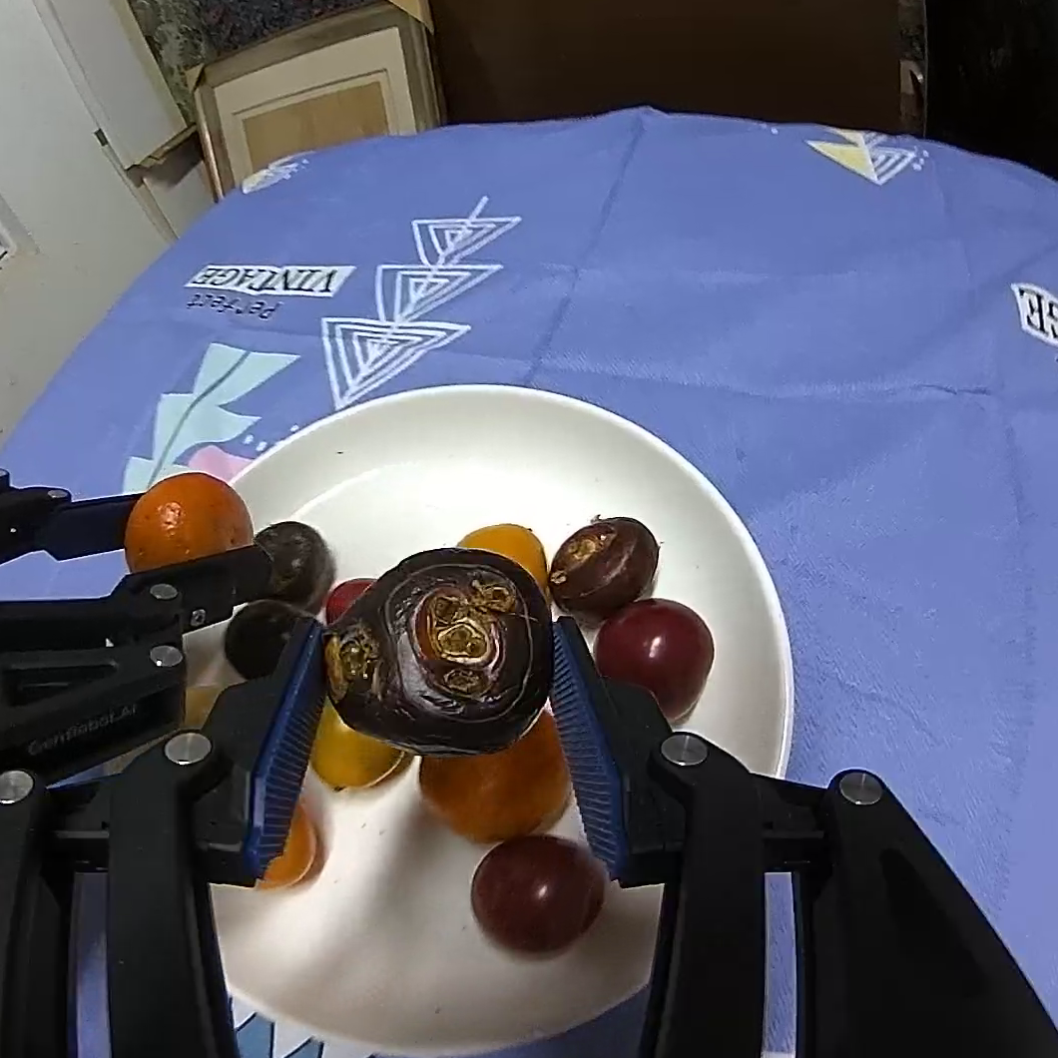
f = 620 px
Would you say the dark wrinkled fruit at (437, 660) is wider than 0.89 inches? (yes/no) -> Yes
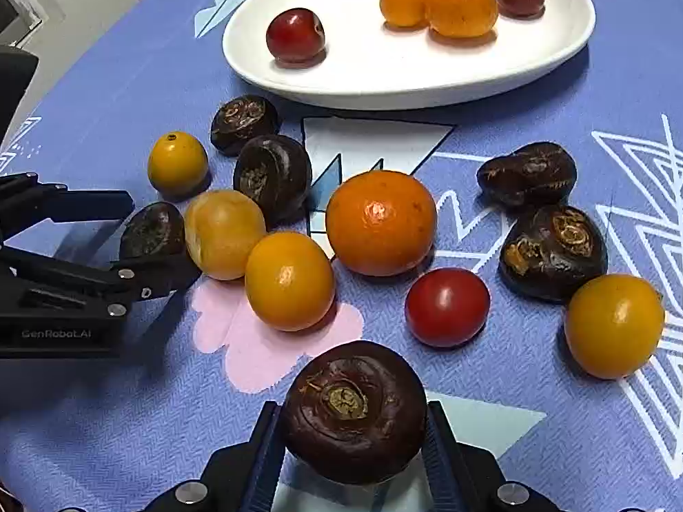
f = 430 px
Would you say the dark brown fruit at (353, 410) is wider than 0.7 inches? (yes/no) -> Yes
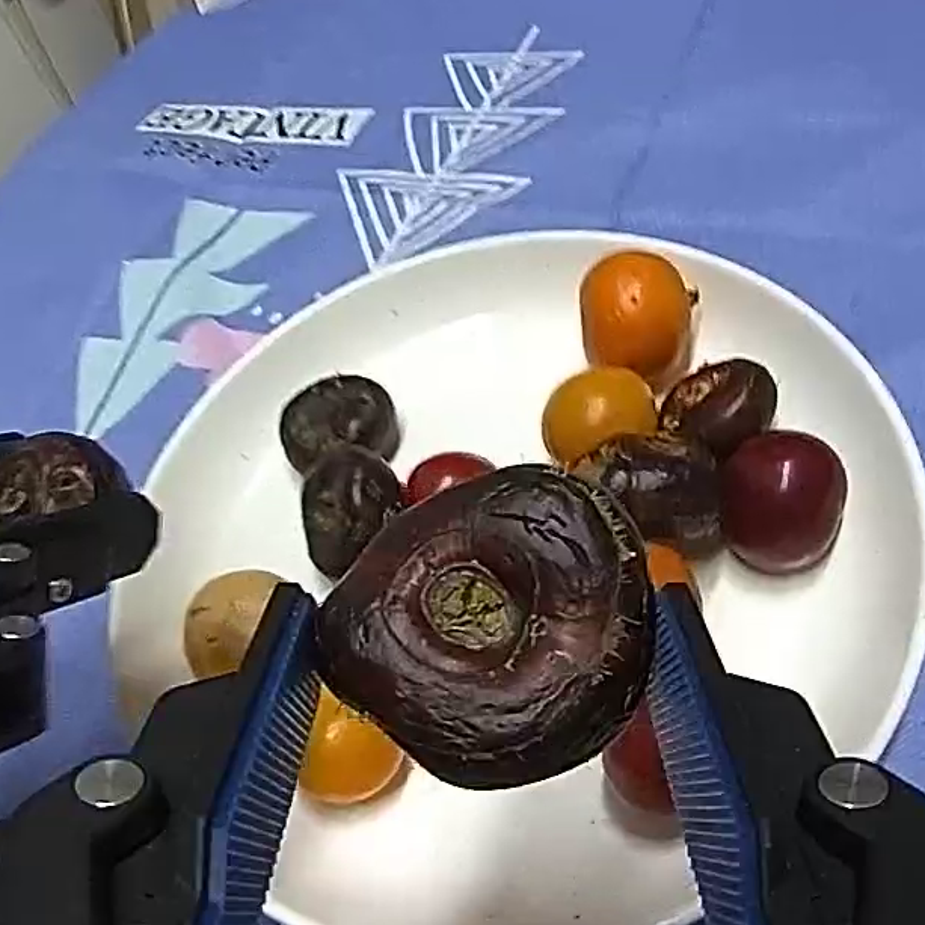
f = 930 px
Would you say the orange at (634, 302) is wider than 3 inches? (yes/no) -> No
